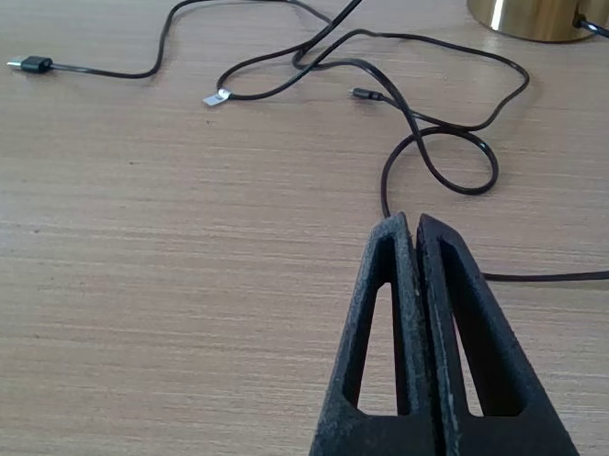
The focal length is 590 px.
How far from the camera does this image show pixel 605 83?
44.9 cm

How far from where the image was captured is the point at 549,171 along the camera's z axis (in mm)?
383

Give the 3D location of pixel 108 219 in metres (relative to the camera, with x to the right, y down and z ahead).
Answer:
(-0.113, -0.004, 0.359)

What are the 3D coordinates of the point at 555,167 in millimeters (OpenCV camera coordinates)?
(168, -41, 384)

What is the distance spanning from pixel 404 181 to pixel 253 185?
3.77 inches

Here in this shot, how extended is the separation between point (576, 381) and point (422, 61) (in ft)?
0.949

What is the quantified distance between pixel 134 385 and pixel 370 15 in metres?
0.381

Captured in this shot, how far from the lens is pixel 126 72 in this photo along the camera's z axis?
465mm

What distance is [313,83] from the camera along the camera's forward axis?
0.452 meters

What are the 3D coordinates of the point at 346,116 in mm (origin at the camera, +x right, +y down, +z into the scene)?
(31, -78, 423)

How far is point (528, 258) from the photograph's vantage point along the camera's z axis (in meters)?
0.332

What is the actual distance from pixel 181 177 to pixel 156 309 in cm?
10.2

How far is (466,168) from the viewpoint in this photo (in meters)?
0.385

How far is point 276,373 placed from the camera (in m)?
0.284

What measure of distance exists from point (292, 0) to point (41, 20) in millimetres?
210

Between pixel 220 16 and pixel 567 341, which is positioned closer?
pixel 567 341

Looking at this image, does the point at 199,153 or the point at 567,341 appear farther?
the point at 199,153

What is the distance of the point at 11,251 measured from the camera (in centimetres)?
34.4

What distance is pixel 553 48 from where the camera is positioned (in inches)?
19.07

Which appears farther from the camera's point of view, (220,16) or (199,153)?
(220,16)

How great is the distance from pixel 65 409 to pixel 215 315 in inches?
3.15

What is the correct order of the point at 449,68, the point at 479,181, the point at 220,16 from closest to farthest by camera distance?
the point at 479,181, the point at 449,68, the point at 220,16

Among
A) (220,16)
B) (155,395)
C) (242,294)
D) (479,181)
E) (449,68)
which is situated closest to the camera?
(155,395)
